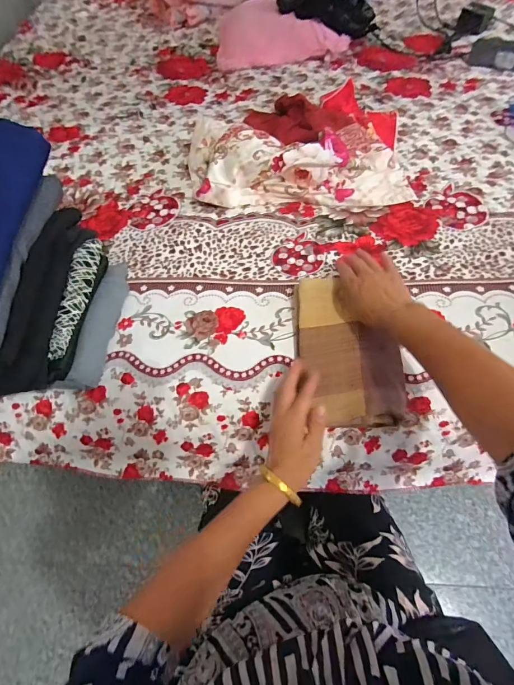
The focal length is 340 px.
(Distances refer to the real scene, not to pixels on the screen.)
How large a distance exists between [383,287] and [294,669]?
1.292ft

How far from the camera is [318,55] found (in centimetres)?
88.9

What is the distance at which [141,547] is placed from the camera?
810 millimetres

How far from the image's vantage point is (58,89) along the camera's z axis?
35.57 inches

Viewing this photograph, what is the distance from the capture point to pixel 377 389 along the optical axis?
422mm

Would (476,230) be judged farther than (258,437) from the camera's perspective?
Yes

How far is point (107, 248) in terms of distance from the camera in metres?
0.608

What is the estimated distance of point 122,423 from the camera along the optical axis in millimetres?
471

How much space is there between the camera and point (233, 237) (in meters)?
0.604

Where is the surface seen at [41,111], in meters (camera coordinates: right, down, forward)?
(-0.544, -0.584, 0.852)

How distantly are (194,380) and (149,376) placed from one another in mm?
66

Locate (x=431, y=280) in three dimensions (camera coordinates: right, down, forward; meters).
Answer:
(0.275, -0.097, 0.532)

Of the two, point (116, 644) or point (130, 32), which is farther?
point (130, 32)

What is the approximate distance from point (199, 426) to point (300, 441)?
153 mm

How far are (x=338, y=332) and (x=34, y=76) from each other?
1139 mm

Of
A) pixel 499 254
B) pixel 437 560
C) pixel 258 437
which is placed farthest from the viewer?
pixel 437 560

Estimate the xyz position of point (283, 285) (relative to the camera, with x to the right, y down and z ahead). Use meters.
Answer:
(0.042, -0.093, 0.545)

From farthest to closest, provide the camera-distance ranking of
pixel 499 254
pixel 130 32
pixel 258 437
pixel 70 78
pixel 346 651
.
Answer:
pixel 130 32, pixel 70 78, pixel 499 254, pixel 258 437, pixel 346 651

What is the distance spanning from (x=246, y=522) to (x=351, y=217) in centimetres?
53.4

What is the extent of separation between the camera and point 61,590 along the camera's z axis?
2.529 feet

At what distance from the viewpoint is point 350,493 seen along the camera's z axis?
460 mm

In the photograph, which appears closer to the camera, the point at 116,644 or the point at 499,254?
the point at 116,644

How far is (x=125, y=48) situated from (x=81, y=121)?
1.271 feet
